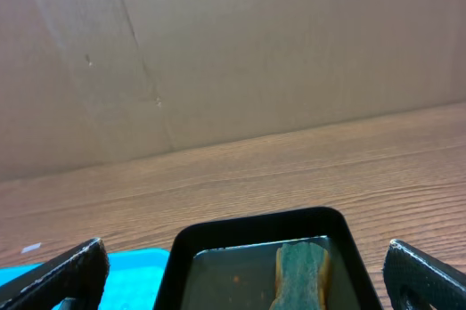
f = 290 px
Could you work out how far sideways the hand must move to line up with the sponge at pixel [303, 257] (inches)?

right by 2.2 inches

How far away from the viewer does the black tray at pixel [220, 269] sit (inches)?

12.7 inches

Which way should I jog the tool to line it up with the black tray at pixel [220, 269], left or right?

left

The black tray at pixel [220, 269] relative to the end effector axis, up/down, as seen from the wrist camera (inches)?

down by 7.4 inches

Please report the up or down distance, in the wrist camera image, between the gripper's pointing line and the sponge at pixel [303, 257]. (in inches)

down by 5.5 inches

how far ahead along the gripper direction is the sponge at pixel [303, 257]
(in inches)

5.4 inches

